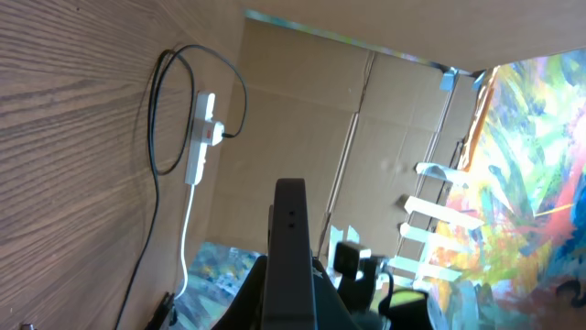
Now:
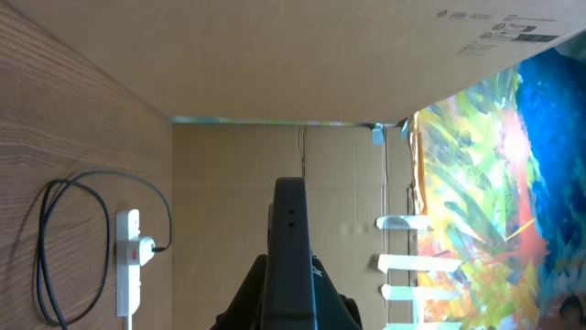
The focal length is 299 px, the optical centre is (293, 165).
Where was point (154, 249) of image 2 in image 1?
[223, 134]
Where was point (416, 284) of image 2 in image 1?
[433, 231]
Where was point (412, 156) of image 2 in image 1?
[475, 111]
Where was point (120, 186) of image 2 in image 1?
[204, 68]
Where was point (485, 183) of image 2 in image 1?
[539, 158]
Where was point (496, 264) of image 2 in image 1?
[515, 234]
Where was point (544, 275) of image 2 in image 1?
[557, 255]
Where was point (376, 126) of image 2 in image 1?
[450, 70]
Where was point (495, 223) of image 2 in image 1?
[532, 198]
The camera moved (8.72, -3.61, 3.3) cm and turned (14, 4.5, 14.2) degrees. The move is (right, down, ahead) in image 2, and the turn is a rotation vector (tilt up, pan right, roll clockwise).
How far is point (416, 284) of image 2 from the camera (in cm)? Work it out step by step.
Match in image 1: (433, 231)
Lens distortion: small
With the camera's turn undone = (433, 231) rotated by (-14, -4.5, -14.2) degrees = (436, 272)
Parallax in x = 436 - 416 = 20 px
Pixels from centre = 436 - 293 = 143 px
Depth = (focal length * move right - pixels from centre * move ahead) / parallax = (299 * 8.72 - 143 * 3.3) / 20 = (2607.28 - 471.9) / 20 = 2135.38 / 20 = 106.8 cm
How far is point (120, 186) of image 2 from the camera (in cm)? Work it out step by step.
Match in image 1: (204, 68)
Lens distortion: small
With the camera's turn undone = (204, 68) rotated by (-14, -4.5, -14.2) degrees = (170, 169)
Parallax in x = 170 - 120 = 50 px
Pixels from centre = 170 - 293 = -123 px
Depth = (focal length * move right - pixels from centre * move ahead) / parallax = (299 * 8.72 - (-123) * 3.3) / 50 = (2607.28 - (-405.9)) / 50 = 3013.18 / 50 = 60.3 cm
